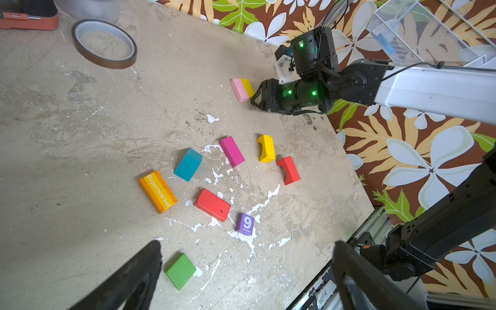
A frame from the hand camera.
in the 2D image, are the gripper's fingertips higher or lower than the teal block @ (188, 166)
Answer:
Lower
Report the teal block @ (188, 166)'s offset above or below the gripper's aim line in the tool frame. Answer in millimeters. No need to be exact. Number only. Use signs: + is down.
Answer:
67
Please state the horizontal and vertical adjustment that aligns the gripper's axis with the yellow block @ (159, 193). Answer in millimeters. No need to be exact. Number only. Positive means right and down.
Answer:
(-130, 81)
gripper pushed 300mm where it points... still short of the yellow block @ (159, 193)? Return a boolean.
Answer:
False
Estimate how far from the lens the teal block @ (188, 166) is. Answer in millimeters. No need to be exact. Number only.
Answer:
303
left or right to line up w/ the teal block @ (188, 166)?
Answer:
left
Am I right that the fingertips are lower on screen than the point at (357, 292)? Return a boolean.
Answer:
False
